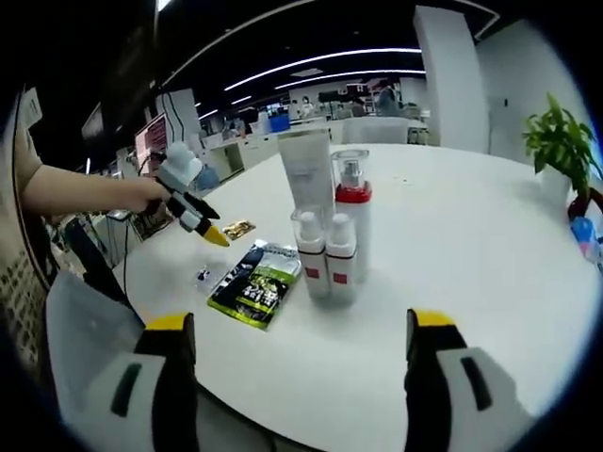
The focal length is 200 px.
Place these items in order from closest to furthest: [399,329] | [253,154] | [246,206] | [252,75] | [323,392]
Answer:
[323,392]
[399,329]
[246,206]
[253,154]
[252,75]

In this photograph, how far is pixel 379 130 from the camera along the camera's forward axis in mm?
1033

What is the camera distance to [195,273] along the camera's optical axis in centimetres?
33.1

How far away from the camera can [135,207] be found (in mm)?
253

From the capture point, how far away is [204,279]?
12.32 inches

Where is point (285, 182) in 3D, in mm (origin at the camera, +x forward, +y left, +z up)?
(655, 50, 146)

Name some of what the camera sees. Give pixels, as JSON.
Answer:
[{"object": "counter", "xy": [471, 245]}]

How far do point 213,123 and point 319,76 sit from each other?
3239 mm

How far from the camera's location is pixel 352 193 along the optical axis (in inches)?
7.57

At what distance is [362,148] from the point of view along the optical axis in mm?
910

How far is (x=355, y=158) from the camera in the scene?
18.0 centimetres

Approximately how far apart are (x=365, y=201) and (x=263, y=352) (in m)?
0.199

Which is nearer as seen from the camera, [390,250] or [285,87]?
[390,250]

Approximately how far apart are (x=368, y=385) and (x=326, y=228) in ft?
0.542

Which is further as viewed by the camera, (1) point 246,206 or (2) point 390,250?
(1) point 246,206

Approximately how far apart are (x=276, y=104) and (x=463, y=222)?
5818mm

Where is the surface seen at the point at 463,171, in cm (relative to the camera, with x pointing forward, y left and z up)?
(49.7, -57.0, 18.8)

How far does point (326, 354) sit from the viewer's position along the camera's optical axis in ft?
0.576
